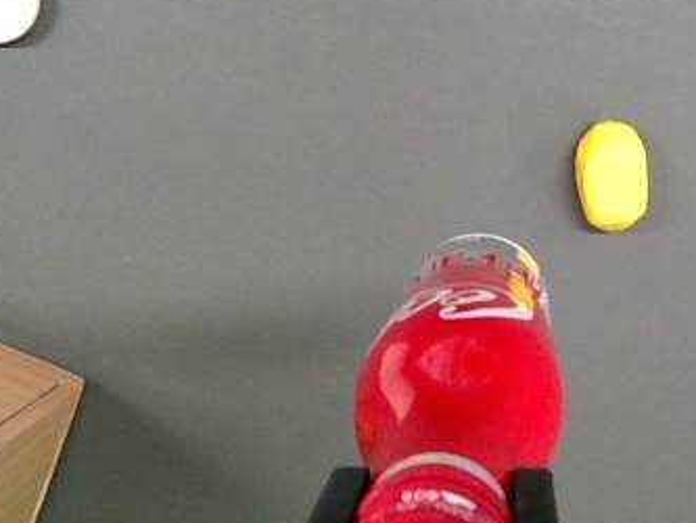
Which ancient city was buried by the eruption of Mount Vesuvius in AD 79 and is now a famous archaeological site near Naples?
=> The city was Pompeii.
please estimate depth for point 406,440
Roughly is fine.
=> I'd estimate 16 centimeters.
Give the 3D distance separating point 546,268 and the bottle seen at 454,373. Roughly is fine.
=> About 47 centimeters.
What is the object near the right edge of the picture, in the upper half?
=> It is a small, yellow, rounded oblong object.
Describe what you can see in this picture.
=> A gripper holds a red bottle with white lettering above a grey surface, with a yellow oblong object at the right, part of a wooden object at the lower left and a bit of something white in the top left corner.
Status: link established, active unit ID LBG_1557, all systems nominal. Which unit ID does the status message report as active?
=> The active unit ID is LBG_1557.
please estimate depth for the bottle seen at 454,373
Roughly is fine.
=> 17 centimeters.
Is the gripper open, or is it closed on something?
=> The gripper is closed around the neck end of a bottle.
